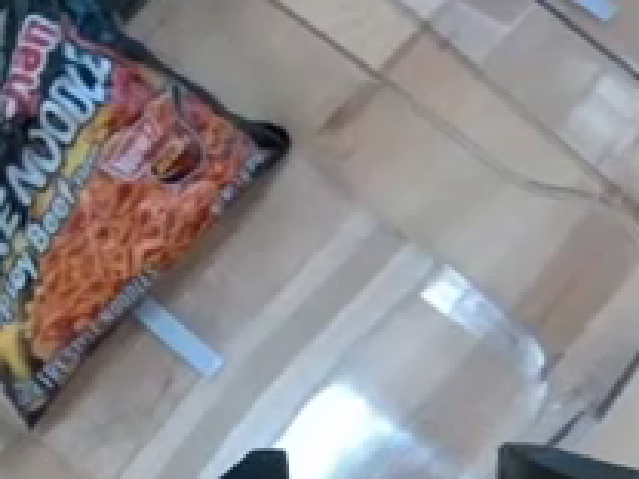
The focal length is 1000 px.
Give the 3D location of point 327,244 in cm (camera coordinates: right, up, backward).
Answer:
(0.3, -0.2, -38.8)

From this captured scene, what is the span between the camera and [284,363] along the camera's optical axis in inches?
14.61

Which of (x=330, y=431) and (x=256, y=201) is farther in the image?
(x=256, y=201)

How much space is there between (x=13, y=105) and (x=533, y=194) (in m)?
0.195

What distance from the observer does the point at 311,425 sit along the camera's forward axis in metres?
0.362

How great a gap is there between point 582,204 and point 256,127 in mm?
129

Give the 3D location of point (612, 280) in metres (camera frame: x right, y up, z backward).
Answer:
(0.110, -0.016, -0.376)

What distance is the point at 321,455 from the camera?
0.358m

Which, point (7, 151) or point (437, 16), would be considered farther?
point (437, 16)

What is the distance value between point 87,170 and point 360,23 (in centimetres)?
14.2

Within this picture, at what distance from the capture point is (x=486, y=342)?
0.370 m

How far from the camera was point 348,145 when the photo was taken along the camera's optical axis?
15.87 inches

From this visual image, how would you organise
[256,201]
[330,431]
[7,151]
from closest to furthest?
[7,151], [330,431], [256,201]

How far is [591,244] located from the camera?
0.382 meters

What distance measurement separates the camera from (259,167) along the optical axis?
387mm

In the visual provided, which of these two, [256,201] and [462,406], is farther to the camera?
[256,201]

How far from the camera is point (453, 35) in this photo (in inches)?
16.47

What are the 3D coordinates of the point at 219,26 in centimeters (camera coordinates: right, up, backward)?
(-4.2, 8.9, -42.7)

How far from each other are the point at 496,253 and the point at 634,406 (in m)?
0.076

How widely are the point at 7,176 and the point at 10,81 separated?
0.032 meters

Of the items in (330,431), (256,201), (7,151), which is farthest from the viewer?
(256,201)

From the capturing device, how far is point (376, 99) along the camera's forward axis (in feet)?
1.345

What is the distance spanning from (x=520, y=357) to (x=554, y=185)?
0.071m
